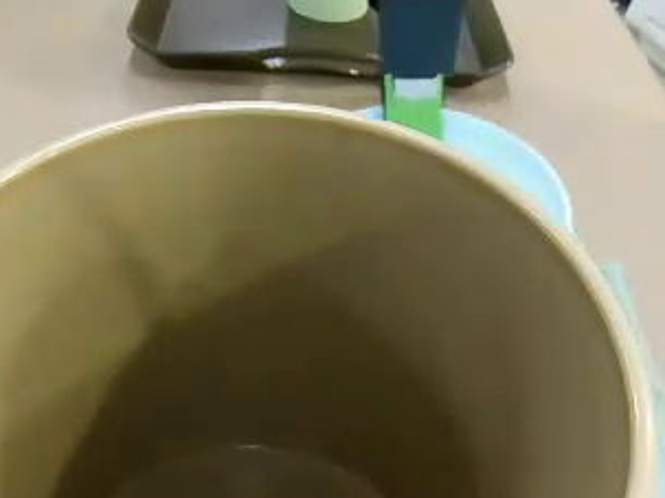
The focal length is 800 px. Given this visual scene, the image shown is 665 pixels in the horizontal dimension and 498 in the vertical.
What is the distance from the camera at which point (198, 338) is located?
0.453ft

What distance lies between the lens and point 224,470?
158mm

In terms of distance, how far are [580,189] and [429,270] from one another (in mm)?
417

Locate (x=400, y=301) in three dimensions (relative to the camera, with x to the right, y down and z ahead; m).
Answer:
(0.011, 0.008, 0.129)

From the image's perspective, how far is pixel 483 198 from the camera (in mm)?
111

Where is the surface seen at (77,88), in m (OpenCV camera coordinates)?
(-0.180, -0.119, 0.546)

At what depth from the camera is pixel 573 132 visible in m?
0.557

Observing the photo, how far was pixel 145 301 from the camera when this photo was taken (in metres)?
0.129

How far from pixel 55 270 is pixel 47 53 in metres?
0.520

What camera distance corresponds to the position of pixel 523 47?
0.638 meters

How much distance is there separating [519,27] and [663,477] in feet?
1.415

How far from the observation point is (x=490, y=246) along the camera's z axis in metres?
0.113

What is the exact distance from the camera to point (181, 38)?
1.960 feet

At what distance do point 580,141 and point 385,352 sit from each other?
0.457 m

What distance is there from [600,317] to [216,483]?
95mm

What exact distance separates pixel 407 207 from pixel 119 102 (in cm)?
45.6

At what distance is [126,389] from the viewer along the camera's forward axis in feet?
0.447

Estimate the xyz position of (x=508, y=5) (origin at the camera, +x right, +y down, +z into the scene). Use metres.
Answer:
(0.162, -0.223, 0.694)
